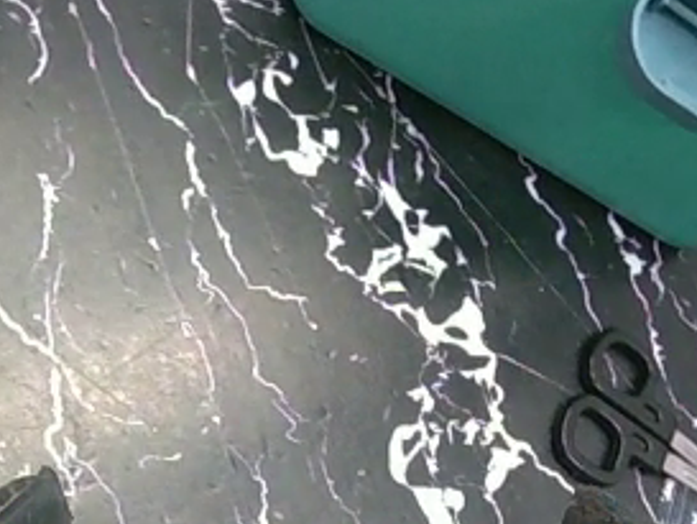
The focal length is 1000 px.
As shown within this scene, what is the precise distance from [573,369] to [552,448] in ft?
0.108

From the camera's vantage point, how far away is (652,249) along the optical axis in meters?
0.414

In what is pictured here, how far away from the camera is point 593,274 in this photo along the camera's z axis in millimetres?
396

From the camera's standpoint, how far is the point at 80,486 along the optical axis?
28.4 cm

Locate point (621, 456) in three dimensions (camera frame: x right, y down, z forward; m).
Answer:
(0.102, 0.073, 0.372)

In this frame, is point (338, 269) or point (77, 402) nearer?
point (77, 402)

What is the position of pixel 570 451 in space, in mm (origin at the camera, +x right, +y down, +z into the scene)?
(81, 69, 362)

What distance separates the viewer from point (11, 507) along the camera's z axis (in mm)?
124

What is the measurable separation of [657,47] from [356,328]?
12.8 centimetres

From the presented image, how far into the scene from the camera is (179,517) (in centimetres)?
29.4

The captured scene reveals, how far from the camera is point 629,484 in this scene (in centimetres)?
37.3

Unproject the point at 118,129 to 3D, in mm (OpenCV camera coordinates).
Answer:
(-74, -42, 325)

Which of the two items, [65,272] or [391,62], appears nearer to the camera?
[65,272]

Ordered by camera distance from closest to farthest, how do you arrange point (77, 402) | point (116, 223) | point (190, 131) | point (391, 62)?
point (77, 402) → point (116, 223) → point (190, 131) → point (391, 62)

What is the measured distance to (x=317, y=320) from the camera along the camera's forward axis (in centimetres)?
33.6

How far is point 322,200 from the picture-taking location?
1.152 feet

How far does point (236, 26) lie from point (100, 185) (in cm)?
8.0

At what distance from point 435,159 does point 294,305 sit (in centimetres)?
8.4

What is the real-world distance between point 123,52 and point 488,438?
0.180 m

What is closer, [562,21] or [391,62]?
[562,21]

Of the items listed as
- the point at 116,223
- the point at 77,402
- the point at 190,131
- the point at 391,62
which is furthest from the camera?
the point at 391,62

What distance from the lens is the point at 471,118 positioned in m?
0.382

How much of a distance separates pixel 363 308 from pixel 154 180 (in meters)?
0.082
